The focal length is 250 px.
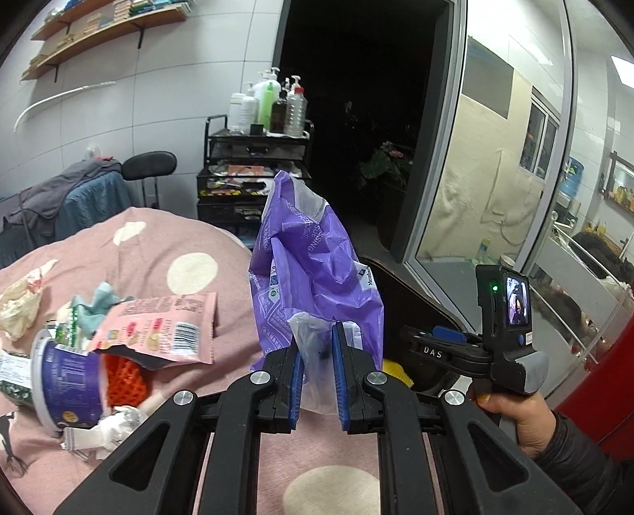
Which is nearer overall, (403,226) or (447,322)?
(447,322)

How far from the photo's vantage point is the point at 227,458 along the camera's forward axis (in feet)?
0.139

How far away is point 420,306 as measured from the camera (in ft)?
1.352

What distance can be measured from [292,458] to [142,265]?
287 mm

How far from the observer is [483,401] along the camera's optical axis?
0.148 metres

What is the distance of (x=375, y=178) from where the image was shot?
6.562 feet

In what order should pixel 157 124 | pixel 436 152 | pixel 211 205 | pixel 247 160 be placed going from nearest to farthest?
pixel 211 205
pixel 247 160
pixel 157 124
pixel 436 152

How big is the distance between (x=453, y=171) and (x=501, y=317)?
5.164 ft

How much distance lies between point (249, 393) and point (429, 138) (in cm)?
163.7

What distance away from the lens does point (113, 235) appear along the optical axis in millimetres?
316

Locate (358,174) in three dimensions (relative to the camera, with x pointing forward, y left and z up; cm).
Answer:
(208.3, -35.8, 72.0)

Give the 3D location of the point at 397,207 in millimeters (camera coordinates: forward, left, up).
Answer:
(1917, -641, 401)

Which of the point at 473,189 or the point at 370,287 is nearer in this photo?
the point at 370,287

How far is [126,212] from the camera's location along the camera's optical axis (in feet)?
1.236

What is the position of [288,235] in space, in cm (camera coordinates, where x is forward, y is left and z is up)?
(14.7, 1.7, 1.3)

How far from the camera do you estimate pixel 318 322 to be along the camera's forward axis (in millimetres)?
104

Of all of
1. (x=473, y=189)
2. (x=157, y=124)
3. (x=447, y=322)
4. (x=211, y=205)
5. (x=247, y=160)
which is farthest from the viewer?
(x=473, y=189)

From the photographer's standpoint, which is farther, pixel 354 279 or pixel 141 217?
pixel 141 217

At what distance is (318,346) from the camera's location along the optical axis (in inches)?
4.06

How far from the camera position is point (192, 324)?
0.195 m

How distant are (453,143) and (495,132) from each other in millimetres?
454

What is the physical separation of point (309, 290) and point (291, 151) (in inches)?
29.56

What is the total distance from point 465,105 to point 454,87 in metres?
0.139
